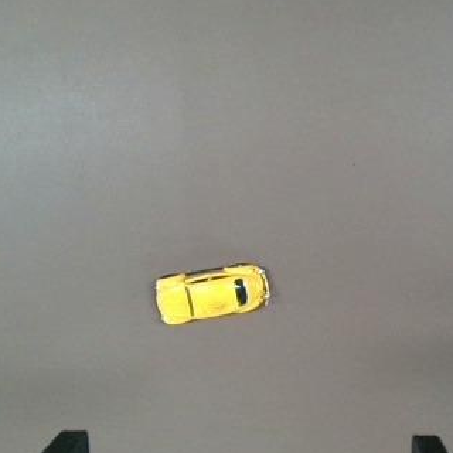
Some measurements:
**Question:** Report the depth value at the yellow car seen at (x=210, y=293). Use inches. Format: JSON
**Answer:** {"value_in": 20.3}

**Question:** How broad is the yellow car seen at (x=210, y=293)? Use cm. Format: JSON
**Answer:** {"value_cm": 4.5}

